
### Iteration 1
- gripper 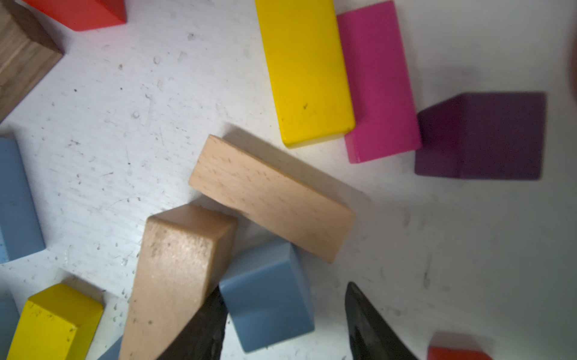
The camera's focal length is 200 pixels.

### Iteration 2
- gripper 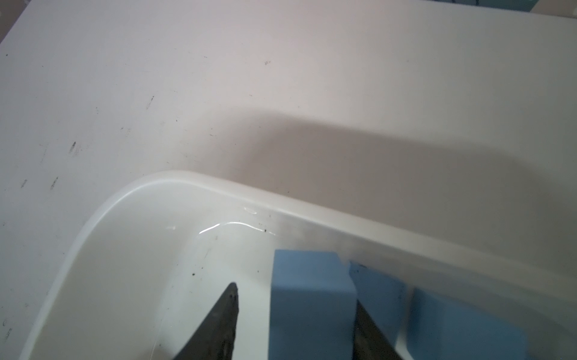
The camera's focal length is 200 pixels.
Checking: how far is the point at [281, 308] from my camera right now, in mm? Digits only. 71
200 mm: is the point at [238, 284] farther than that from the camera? No
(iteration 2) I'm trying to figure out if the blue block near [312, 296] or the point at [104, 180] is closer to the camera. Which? blue block near [312, 296]
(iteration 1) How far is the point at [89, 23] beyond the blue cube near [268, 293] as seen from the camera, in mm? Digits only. 23
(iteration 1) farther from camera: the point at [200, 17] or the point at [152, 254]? point at [200, 17]
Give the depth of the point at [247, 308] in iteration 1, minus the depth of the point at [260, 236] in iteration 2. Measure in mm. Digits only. -56
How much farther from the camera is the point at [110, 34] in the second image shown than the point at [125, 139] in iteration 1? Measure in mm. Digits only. 120
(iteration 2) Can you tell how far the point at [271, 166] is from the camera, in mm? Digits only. 149
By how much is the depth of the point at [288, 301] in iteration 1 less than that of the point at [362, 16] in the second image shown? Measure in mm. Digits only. 87
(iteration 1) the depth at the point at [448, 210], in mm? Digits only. 102
